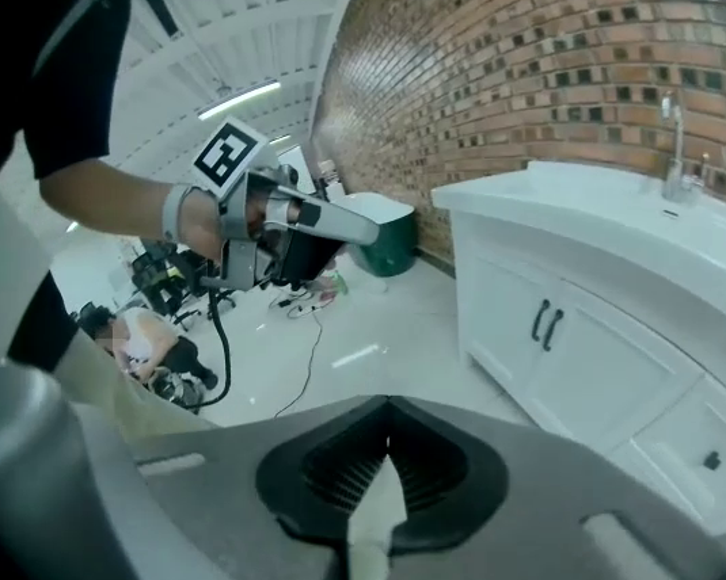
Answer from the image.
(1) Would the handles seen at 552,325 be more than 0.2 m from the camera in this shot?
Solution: yes
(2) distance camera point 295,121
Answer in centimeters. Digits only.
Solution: 449
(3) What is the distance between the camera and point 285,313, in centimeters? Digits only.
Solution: 183
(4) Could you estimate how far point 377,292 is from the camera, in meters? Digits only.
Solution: 1.65
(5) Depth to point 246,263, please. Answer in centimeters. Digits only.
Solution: 19
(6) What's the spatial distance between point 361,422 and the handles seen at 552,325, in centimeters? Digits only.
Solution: 46
